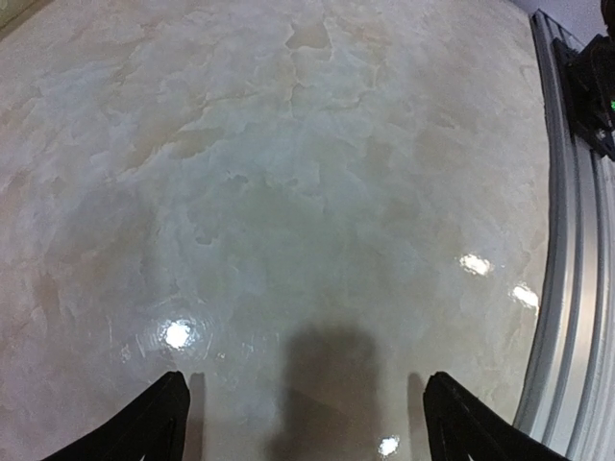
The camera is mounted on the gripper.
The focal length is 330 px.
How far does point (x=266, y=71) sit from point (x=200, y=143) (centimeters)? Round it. Around 6 centimetres.
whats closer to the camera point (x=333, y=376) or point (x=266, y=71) Point (x=333, y=376).
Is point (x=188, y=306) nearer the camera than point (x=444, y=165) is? Yes.
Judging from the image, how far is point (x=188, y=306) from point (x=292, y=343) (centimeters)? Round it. Around 4 centimetres.
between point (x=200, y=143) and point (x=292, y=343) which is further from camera Point (x=200, y=143).
